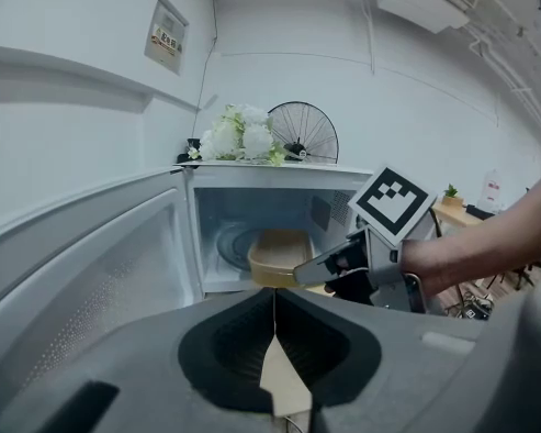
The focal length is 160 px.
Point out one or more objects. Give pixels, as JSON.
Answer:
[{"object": "tan food container", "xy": [279, 254]}, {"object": "microwave door", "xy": [66, 271]}]

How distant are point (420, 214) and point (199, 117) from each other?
1.952 metres

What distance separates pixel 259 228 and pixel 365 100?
187.1cm

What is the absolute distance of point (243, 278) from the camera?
0.316 meters

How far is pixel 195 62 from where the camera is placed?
1.136 meters

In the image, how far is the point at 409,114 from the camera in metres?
1.382

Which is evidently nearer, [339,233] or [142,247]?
[142,247]

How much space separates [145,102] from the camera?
2.888ft

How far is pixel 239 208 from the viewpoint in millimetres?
534

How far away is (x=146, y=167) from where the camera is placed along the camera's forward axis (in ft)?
3.417

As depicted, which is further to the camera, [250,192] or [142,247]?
[250,192]

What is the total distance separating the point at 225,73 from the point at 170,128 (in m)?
0.888

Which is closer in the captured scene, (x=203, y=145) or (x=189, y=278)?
(x=189, y=278)

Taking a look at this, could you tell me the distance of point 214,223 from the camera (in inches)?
19.13

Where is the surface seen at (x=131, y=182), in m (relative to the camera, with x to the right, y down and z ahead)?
(-0.108, -0.025, 0.105)

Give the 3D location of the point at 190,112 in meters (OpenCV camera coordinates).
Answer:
(-0.788, -1.006, 1.359)

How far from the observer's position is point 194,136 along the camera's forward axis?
5.107 feet

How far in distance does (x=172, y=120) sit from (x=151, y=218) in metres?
1.470
